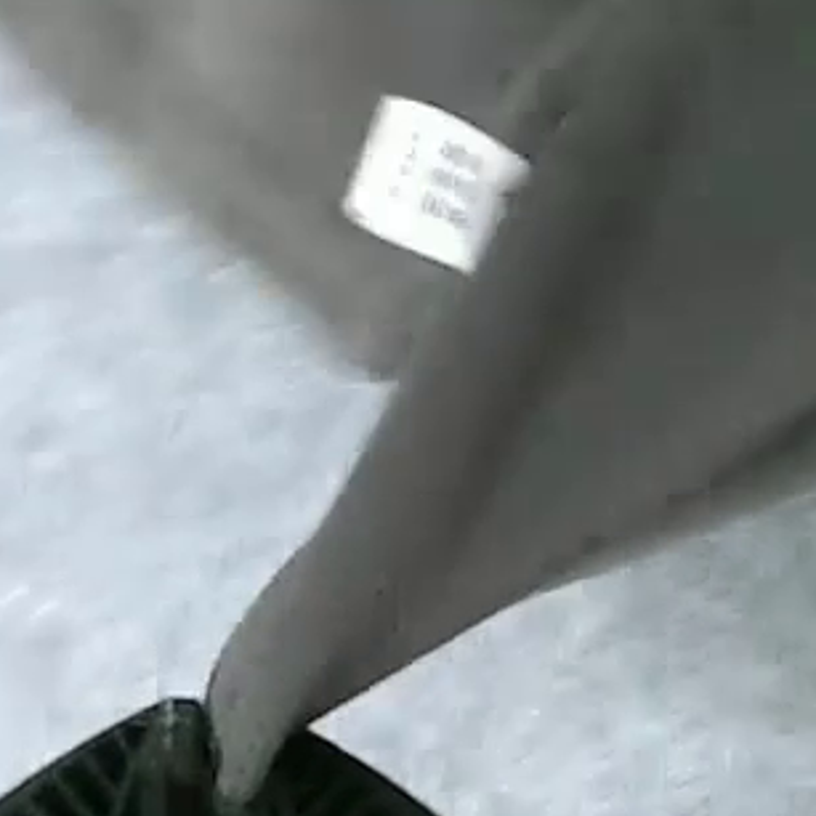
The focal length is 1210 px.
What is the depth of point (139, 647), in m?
0.239
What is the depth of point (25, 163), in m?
0.225
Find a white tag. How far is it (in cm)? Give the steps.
Pixel: (434, 179)
Endpoints: (398, 246), (461, 120)
Size in pixels = sqrt((461 - 398)^2 + (246 - 120)^2) = 141 px
Real size ≈ 2.3 cm
Distance from the camera = focal length * real size / size in pixels = 1210 * 2.3 / 141 = 19.7 cm
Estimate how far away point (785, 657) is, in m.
0.215
